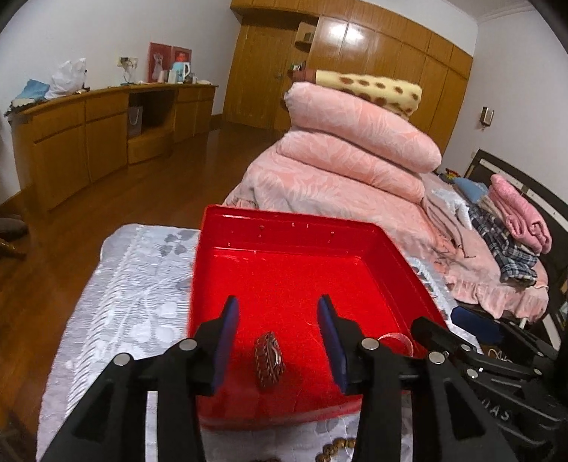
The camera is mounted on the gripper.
Between the point seen at (268, 363) and the spot at (372, 323), how far is it? Spell it out.
Answer:
One hundred fifty millimetres.
What's the 3D distance the red plastic tray seen at (289, 221) to the spot at (186, 359)? Spell it out.
Answer:
Two hundred forty-three millimetres.
Taking the spot at (333, 177) as the closer one, how much farther is the spot at (457, 182)? Spell it out.
Answer:
Eight hundred forty millimetres.
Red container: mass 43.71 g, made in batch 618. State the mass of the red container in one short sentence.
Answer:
The red container has a mass of 43.71 g.
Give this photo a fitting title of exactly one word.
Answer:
Bedroom
Could you check which is nearer to the camera, the spot at (218, 56) or the point seen at (268, 363)?
Answer:
The point seen at (268, 363).
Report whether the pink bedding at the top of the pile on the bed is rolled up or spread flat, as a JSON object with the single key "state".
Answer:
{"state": "rolled up"}
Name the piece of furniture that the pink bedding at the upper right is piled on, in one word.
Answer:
Bed
